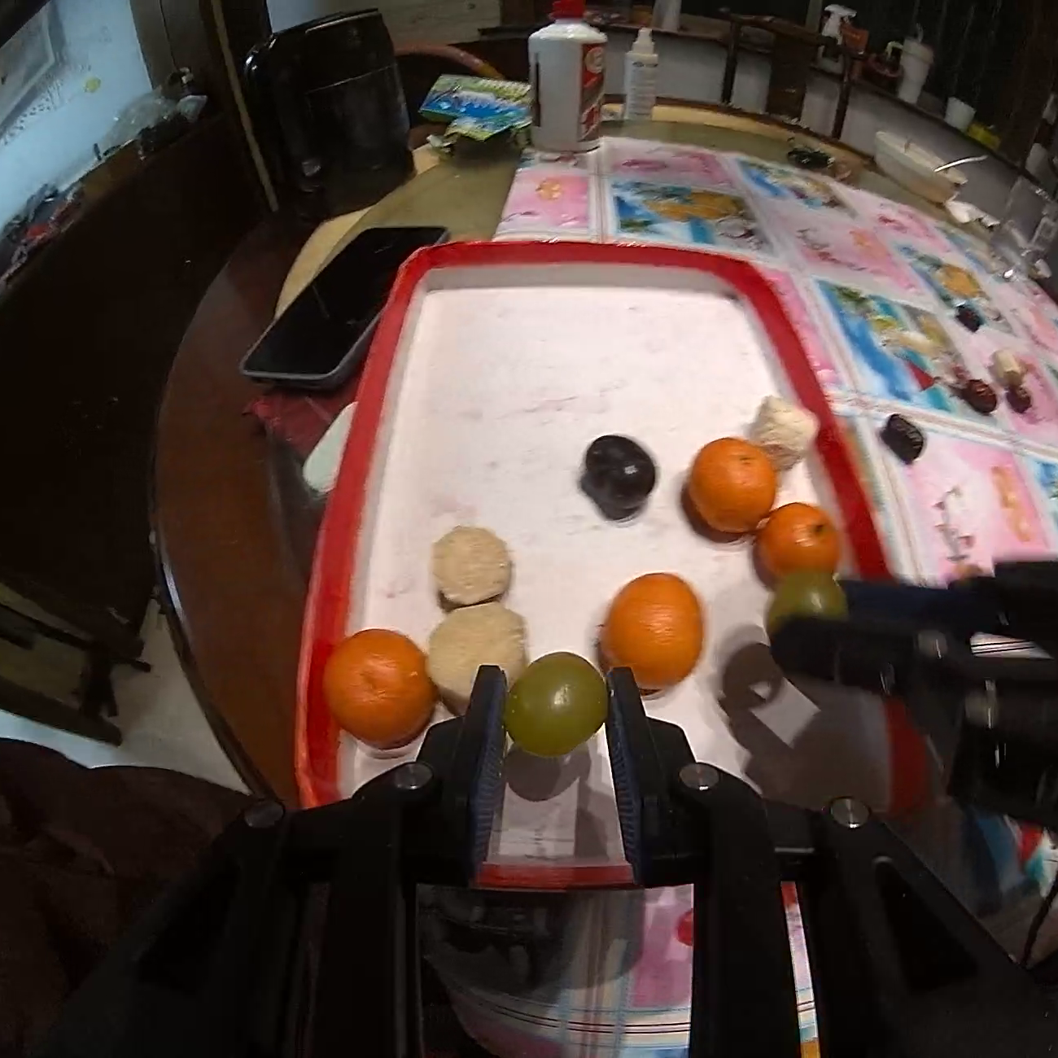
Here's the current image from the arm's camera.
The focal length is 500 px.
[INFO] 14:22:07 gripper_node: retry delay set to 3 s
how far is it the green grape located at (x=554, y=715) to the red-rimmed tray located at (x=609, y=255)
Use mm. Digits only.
252
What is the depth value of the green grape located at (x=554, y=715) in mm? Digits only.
108
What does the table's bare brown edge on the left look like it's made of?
It looks like dark, polished wood.
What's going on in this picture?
A black gripper is holding a green grape over a red-rimmed tray of small oranges and other bits of food on a table, while another dark gripper reaches in from the right with a green fruit.
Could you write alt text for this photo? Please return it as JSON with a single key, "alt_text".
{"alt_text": "A black gripper holds a green grape above a white tray with a red rim, with small oranges, pale round pieces and a dark fruit on it."}
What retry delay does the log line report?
3 s
